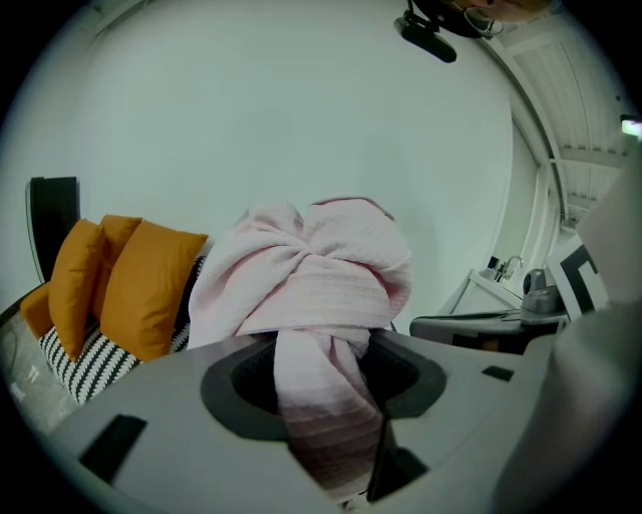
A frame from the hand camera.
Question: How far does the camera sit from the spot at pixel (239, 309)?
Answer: 8.6cm.

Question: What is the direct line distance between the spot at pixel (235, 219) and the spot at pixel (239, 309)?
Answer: 55.4cm.

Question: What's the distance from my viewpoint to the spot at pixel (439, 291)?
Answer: 79.8cm.

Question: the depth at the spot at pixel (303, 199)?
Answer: 54.7cm.

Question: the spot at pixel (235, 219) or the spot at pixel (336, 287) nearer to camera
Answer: The spot at pixel (336, 287).

